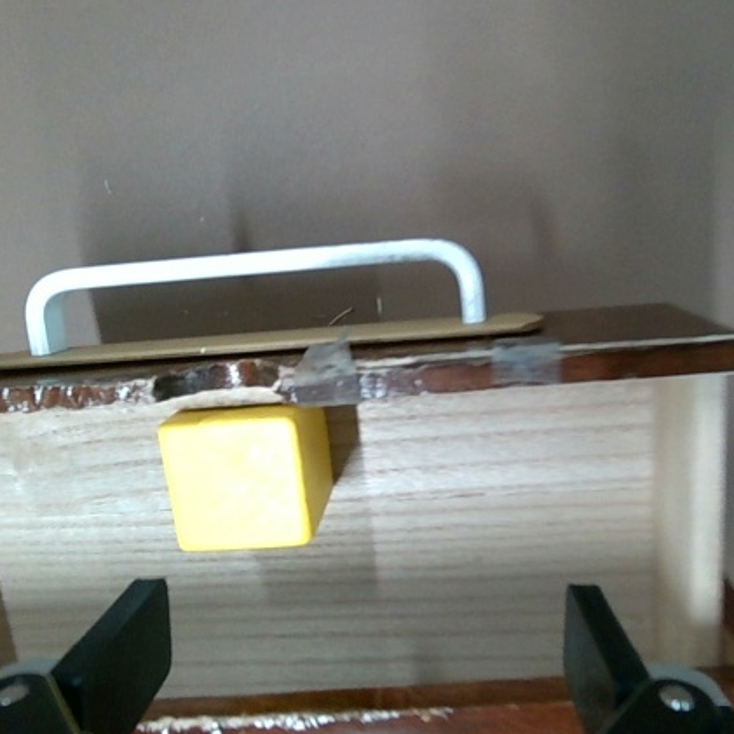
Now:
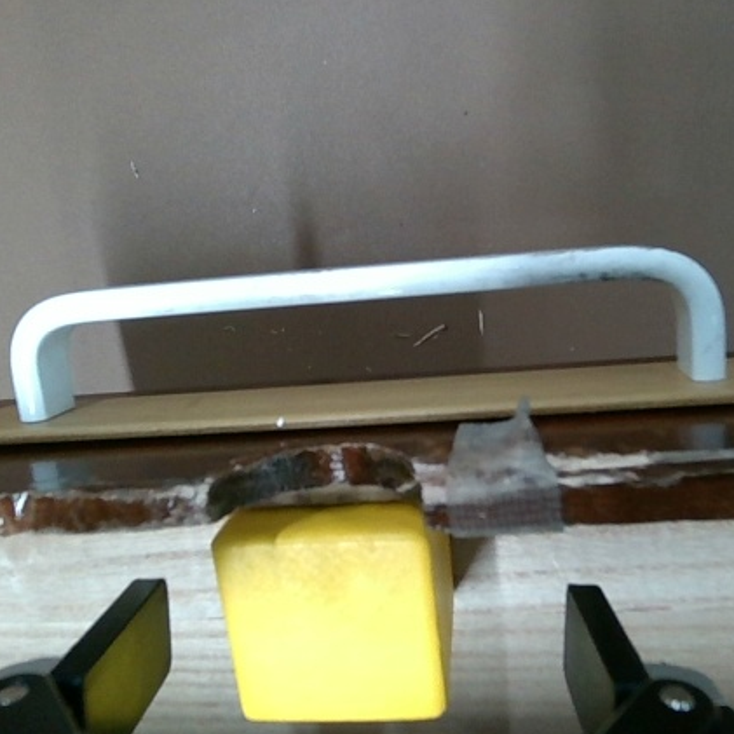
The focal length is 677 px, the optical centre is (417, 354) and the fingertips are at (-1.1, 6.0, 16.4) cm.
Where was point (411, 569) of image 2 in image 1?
[285, 442]
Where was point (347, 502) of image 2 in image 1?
[248, 404]
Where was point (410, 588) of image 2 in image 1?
[285, 454]
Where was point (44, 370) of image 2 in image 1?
[48, 322]
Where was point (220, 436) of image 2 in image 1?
[165, 360]
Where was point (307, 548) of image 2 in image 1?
[220, 429]
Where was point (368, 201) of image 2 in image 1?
[290, 212]
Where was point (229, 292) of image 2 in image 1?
[173, 269]
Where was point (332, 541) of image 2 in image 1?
[235, 424]
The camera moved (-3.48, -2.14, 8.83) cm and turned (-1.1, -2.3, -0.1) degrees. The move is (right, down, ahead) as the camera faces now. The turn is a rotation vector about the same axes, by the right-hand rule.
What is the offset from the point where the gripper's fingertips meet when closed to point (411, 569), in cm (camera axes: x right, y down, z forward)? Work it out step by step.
In image 1: (285, 442)
Lens distortion: small
With the camera's turn undone = (285, 442) rotated by (1.1, 2.3, 0.1) degrees = (313, 428)
Shift in y = 428 - 569 = -141 px
Pixels from centre = 428 - 354 = 74 px
Depth = (focal length × move down - pixels from centre × move ahead) / shift = (677 × (-2.14) - 74 × 8.83) / (-141) = (-1448.78 - 653.42) / (-141) = -2102.2 / (-141) = 14.9 cm
Right of the camera = (x - centre x) × depth / focal length = (411 - 417) × 14.9 / 677 = -0.1 cm
Down from the camera = (y - centre y) × depth / focal length = (569 - 354) × 14.9 / 677 = 4.7 cm
From the fingertips = (right, down, depth) - fingertips = (-0.1, 4.7, 14.9) - (-1.1, 6.0, 16.4) = (1.0, -1.3, -1.5) cm
Is that point where the fingertips would close? maybe
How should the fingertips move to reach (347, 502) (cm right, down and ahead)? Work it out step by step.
In image 1: (248, 404)
Lens distortion: small
With the camera's turn undone = (248, 404) rotated by (1.1, 2.3, 0.1) degrees = (277, 390)
Shift in y = 390 - 502 = -112 px
Pixels from centre = 390 - 354 = 36 px
Depth = (focal length × move down - pixels from centre × move ahead) / shift = (677 × (-2.14) - 36 × 8.83) / (-112) = (-1448.78 - 317.88) / (-112) = -1766.66 / (-112) = 15.8 cm
Right of the camera = (x - centre x) × depth / focal length = (347 - 417) × 15.8 / 677 = -1.6 cm
Down from the camera = (y - centre y) × depth / focal length = (502 - 354) × 15.8 / 677 = 3.5 cm
From the fingertips = (right, down, depth) - fingertips = (-1.6, 3.5, 15.8) - (-1.1, 6.0, 16.4) = (-0.5, -2.5, -0.6) cm
Is that point where the fingertips would close? no
